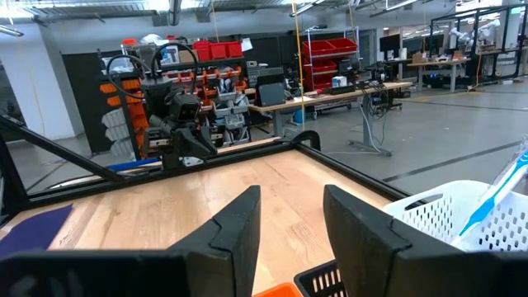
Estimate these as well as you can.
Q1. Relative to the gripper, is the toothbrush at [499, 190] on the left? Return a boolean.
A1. False

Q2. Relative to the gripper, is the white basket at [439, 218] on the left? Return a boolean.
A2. False

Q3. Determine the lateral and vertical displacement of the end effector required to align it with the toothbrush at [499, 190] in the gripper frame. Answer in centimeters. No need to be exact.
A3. right 25 / down 9

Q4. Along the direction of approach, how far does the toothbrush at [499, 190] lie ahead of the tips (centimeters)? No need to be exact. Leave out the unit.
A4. 16

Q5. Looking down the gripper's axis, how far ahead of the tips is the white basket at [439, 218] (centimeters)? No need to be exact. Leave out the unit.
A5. 18

